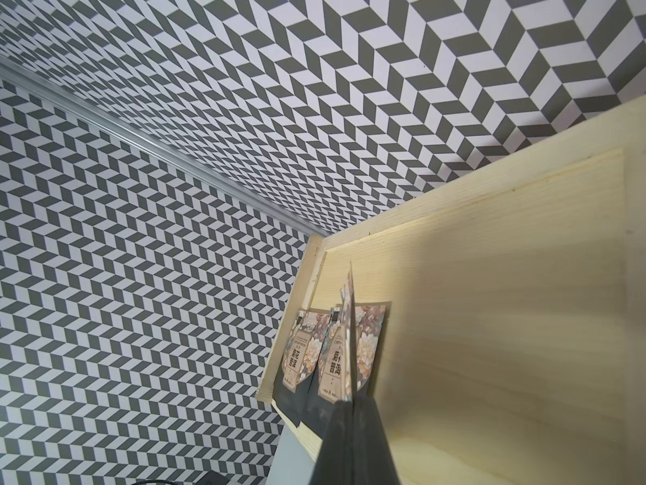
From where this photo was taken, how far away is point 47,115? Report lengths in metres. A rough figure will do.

0.60 m

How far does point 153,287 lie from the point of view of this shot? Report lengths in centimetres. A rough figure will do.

66 cm

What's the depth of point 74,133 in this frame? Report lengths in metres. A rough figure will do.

0.62 m

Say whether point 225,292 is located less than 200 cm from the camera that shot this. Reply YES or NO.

YES

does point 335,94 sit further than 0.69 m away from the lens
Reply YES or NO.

NO

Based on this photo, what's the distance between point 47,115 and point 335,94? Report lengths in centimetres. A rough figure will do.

65 cm

